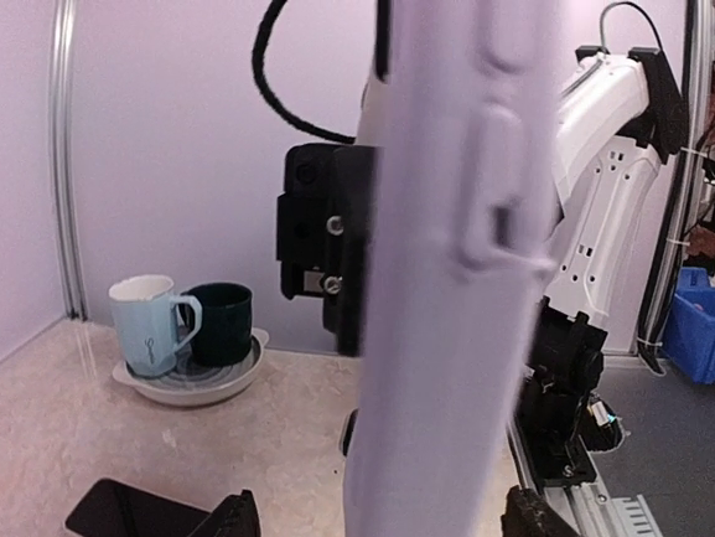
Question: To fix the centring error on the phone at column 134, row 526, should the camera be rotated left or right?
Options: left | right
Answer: left

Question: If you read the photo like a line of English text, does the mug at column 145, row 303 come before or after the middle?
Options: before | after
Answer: before

